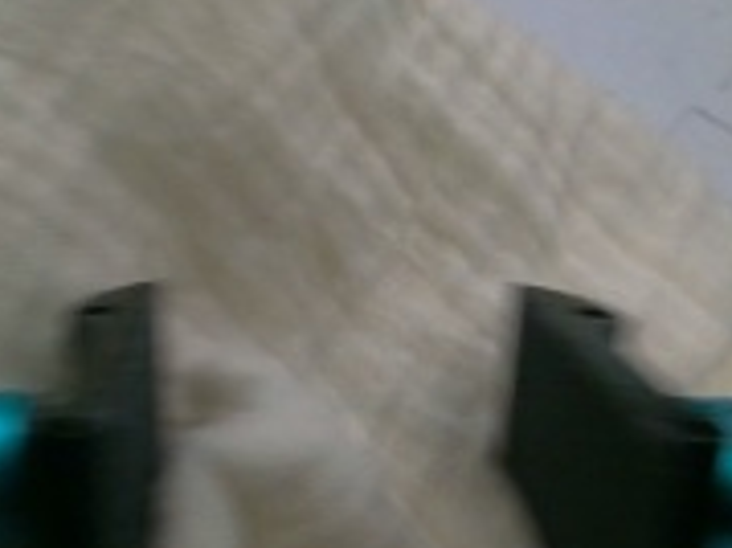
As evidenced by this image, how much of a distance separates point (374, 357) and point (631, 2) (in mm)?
132

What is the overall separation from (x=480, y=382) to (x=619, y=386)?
2.07 inches

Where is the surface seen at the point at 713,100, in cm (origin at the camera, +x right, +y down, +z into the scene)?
(7.5, -3.8, 20.7)

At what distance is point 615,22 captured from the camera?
217 mm

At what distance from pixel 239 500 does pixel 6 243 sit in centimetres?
5.0

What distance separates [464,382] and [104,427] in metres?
0.07

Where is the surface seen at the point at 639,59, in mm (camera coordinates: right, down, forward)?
(60, -48, 211)

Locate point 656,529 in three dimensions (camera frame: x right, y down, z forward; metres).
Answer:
(0.023, 0.021, 0.074)

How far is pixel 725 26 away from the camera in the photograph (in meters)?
0.22

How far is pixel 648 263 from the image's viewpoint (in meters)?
0.17

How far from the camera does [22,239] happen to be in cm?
12.1

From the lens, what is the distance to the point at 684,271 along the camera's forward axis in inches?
6.63

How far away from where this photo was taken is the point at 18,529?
2.85 inches

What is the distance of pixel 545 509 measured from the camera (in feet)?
0.31

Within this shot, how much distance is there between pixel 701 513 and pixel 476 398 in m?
0.06

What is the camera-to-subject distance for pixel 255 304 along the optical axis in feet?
0.43

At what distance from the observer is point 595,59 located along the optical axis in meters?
0.21
